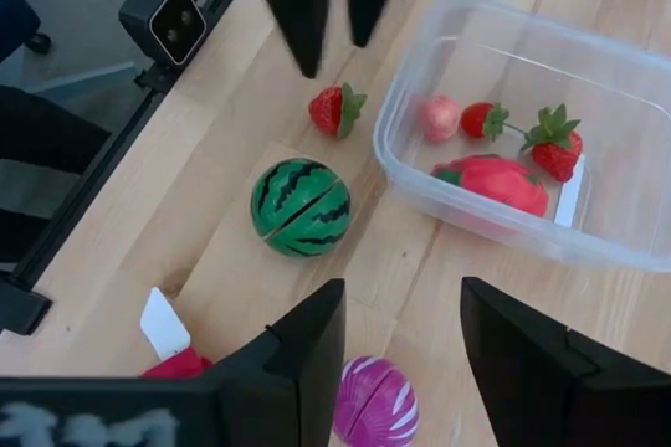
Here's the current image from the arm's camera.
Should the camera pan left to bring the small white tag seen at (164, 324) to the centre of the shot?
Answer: Yes
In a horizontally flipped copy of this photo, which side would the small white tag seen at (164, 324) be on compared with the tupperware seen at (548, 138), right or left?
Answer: Right
